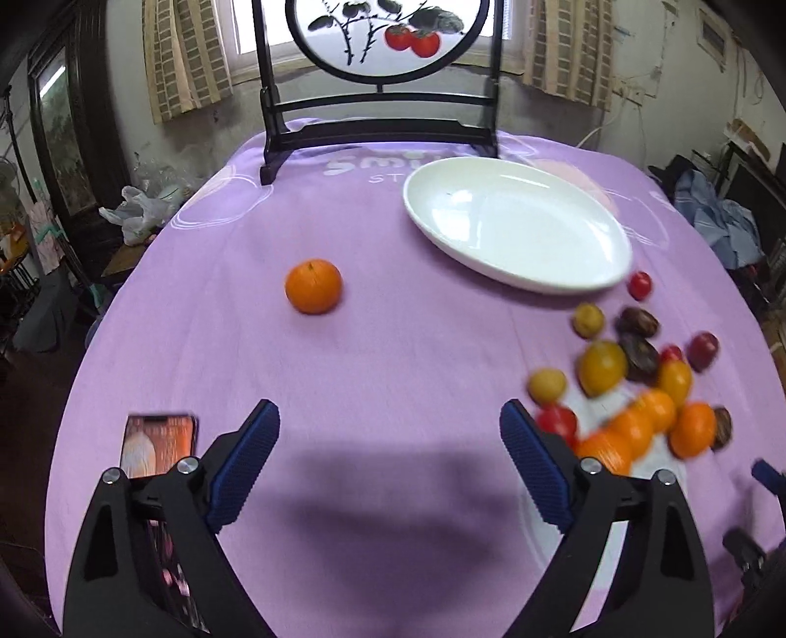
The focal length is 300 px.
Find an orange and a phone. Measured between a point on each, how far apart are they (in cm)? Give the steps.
Orange: pixel (312, 286), depth ≈ 21.4 cm
Phone: pixel (156, 441), depth ≈ 15.4 cm
Offset in the image plane ≈ 15.4 cm
Depth offset = 21.4 − 15.4 = 6.0 cm
Total distance = √(offset in the image plane² + depth offset²) = √(15.4² + 6.0²) = 16.5 cm
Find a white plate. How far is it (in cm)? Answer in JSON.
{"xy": [514, 222], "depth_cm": 30.0}
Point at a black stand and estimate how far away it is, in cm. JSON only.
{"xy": [282, 140], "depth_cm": 40.5}
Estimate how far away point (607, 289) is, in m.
0.245
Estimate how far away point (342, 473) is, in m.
0.158
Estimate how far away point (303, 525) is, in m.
0.138
